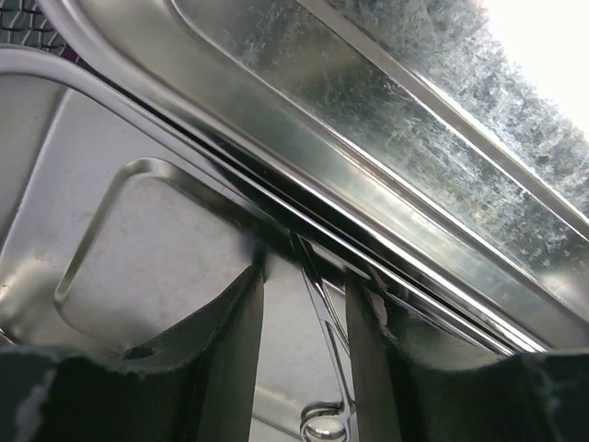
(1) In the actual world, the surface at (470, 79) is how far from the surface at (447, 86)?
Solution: ~0.7 cm
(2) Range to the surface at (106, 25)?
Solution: Approximately 8.3 cm.
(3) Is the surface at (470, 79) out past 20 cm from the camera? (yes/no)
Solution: no
